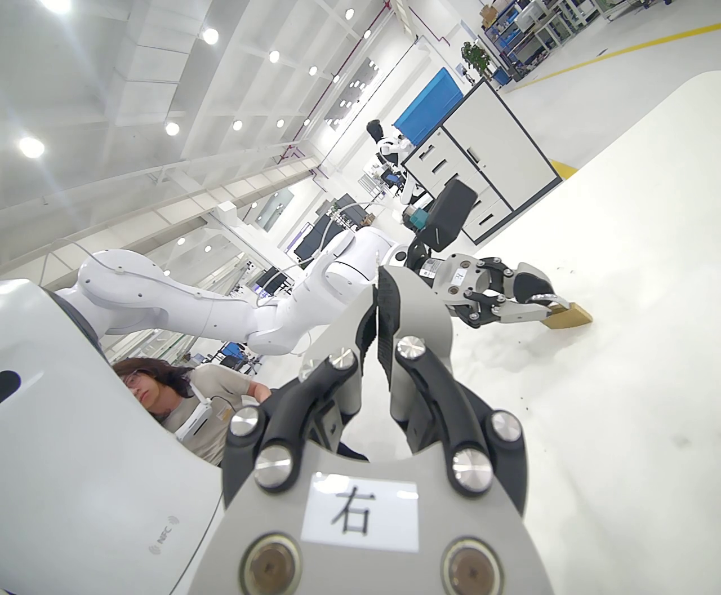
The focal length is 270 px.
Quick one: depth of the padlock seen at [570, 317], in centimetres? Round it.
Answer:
27 cm.
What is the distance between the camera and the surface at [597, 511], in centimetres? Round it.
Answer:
17 cm.
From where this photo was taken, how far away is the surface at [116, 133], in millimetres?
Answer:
2919 mm.
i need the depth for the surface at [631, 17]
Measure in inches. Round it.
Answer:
100 in.
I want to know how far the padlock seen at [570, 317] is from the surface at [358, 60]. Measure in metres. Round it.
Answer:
6.81 m.
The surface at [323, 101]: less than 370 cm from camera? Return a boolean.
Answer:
False
